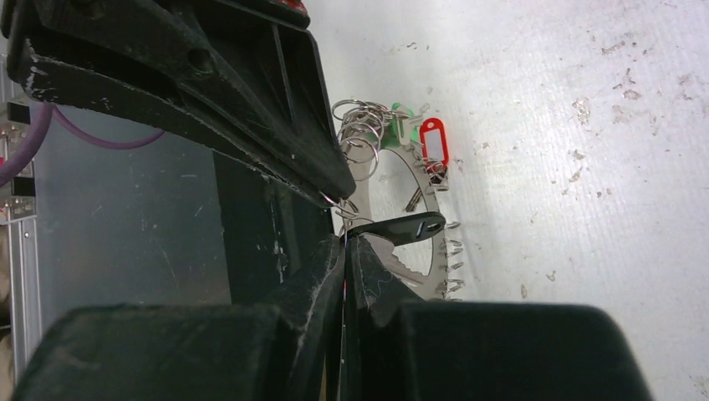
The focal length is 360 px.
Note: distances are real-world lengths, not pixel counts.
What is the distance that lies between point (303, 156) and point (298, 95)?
0.115 feet

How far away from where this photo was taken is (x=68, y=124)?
0.542m

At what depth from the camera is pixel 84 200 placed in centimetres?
52.1

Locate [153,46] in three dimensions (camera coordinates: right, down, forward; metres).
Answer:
(-0.064, -0.050, 0.116)

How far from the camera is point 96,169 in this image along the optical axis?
1.682 feet

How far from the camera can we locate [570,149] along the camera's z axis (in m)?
0.278

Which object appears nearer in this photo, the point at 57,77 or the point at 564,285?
the point at 57,77

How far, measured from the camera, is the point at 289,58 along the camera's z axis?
0.547ft

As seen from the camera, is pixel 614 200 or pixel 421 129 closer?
pixel 614 200

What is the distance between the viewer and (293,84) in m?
0.166

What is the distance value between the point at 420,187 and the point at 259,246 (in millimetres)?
189

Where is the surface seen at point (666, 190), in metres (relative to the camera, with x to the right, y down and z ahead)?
(0.222, -0.007, 0.253)

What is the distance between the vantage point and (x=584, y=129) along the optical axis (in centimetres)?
27.5

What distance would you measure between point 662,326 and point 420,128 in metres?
0.229

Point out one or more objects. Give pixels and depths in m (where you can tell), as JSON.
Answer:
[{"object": "red tag", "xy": [431, 142], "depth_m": 0.316}, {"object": "green tag", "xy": [404, 113]}]

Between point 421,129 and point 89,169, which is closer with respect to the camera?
point 421,129

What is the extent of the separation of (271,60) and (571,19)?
0.258m

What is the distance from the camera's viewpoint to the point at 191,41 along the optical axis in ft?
0.386
